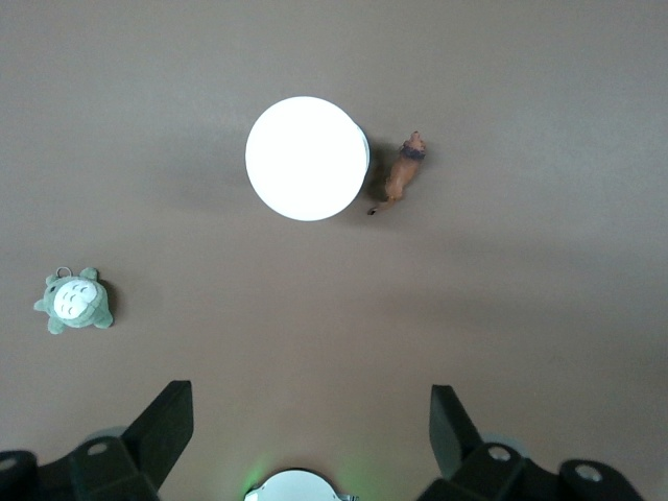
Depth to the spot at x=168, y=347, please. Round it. It's about 27 in away.
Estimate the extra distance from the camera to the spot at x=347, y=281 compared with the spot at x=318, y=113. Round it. 10 in more distance.
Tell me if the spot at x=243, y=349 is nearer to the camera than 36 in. yes
